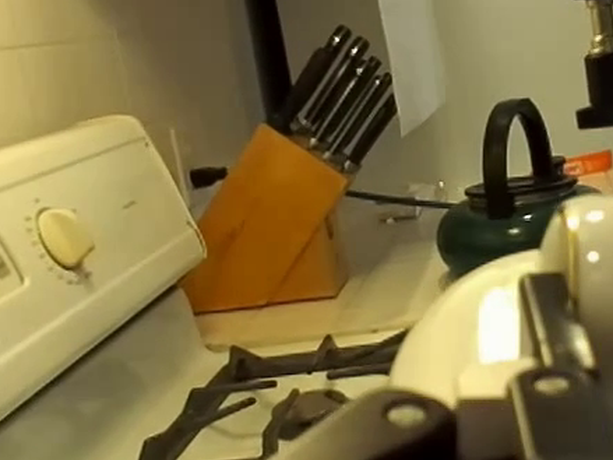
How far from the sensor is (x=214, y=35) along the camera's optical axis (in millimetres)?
1721

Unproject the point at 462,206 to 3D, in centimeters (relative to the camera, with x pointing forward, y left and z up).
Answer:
(137.3, -21.3, 3.2)

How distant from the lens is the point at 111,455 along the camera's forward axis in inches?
38.12

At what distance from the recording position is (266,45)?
1.835 m

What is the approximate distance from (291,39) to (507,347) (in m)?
1.705

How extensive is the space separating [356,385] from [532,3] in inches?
32.39

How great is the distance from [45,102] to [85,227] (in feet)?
0.832

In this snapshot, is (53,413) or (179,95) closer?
(53,413)

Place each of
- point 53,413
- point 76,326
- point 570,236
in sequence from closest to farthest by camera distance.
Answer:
1. point 570,236
2. point 76,326
3. point 53,413

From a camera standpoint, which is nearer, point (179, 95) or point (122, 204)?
point (122, 204)

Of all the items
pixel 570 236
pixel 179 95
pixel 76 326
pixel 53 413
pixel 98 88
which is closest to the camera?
pixel 570 236

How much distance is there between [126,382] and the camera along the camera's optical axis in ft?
3.637

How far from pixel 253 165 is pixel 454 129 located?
47.3 centimetres

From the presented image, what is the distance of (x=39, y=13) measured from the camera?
3.942 feet

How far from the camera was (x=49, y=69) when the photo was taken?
47.51 inches

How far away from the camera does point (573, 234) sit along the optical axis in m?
0.160

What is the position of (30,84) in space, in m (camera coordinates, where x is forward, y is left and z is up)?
(1.162, 0.298, 0.159)

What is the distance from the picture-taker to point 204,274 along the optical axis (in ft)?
4.614

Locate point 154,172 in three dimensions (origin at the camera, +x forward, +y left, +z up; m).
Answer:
(1.202, 0.171, 0.066)

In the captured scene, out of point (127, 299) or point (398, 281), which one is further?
point (398, 281)

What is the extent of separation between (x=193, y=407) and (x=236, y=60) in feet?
2.959

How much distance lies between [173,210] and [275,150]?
0.203m

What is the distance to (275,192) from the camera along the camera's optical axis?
4.464 feet
